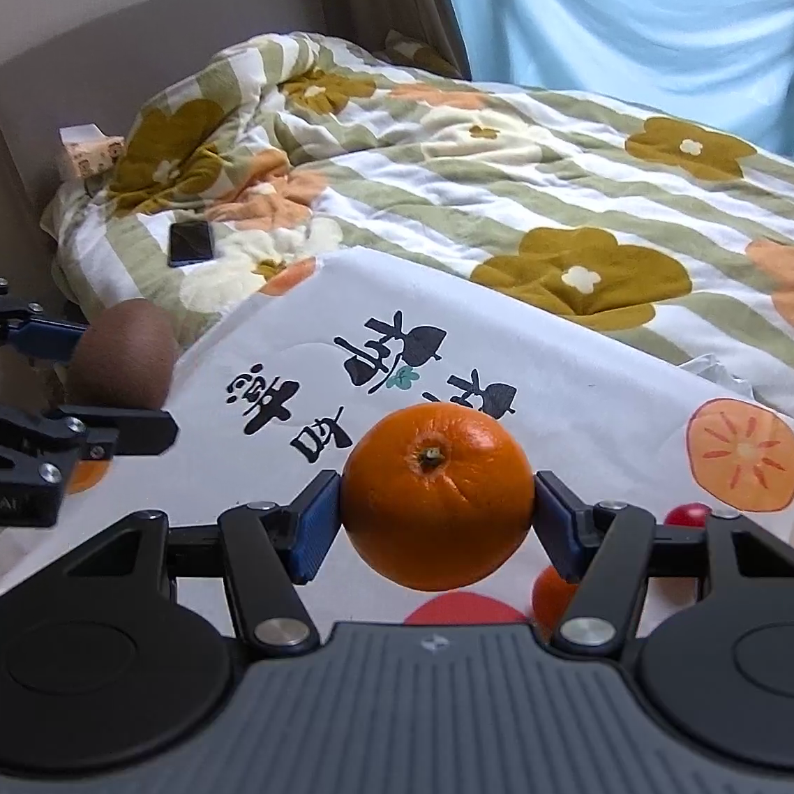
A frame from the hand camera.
### If objects in the photo were listed from top to bottom, which of the phone @ 192,243 or the orange @ 438,496 would come earlier?
the phone

### Trimming the picture strip by strip from its bottom, does the phone @ 192,243 survive longer than the orange @ 438,496?
yes

### A mislabeled point sits on the orange @ 438,496 although it was supposed to mark the phone @ 192,243. Is the mistake an offset to the left or right?
right

### Quick one: tapping the phone @ 192,243 to move it nearer the orange @ 438,496. right or left side, as seen in the image?
left

